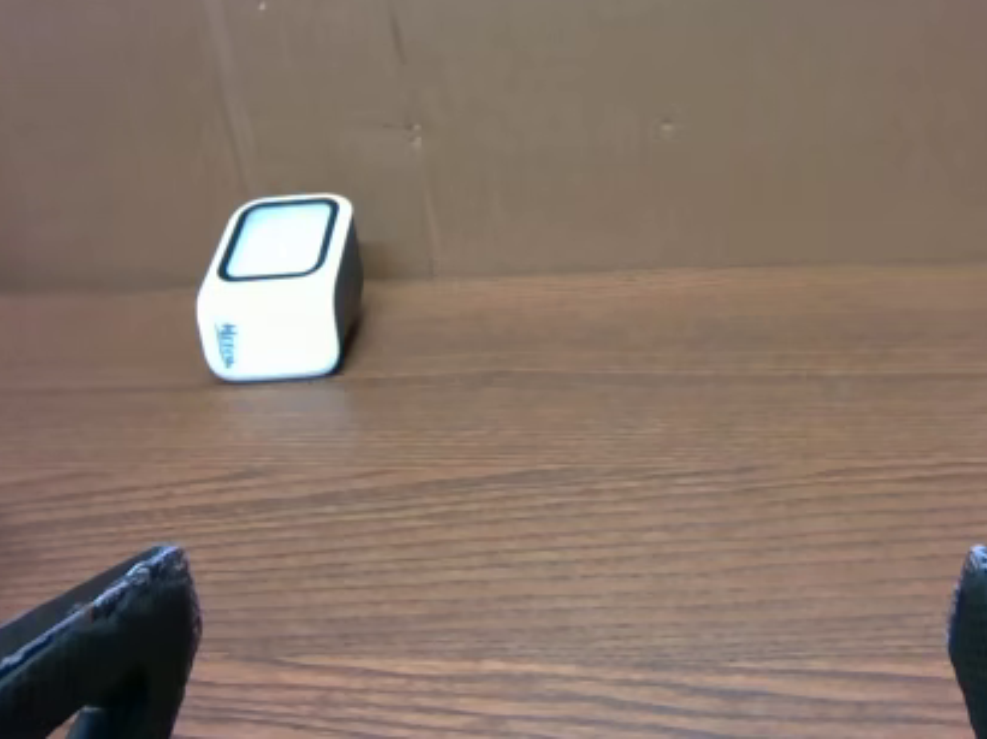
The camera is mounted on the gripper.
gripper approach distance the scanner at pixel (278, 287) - 15.2 inches
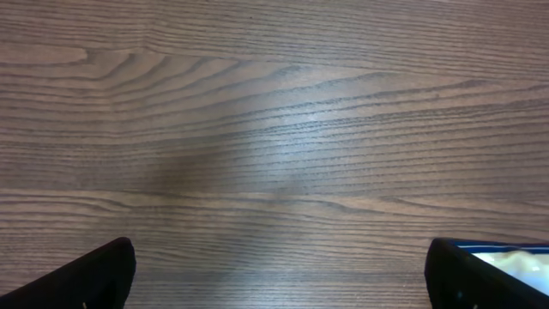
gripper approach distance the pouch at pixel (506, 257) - 5.4 inches
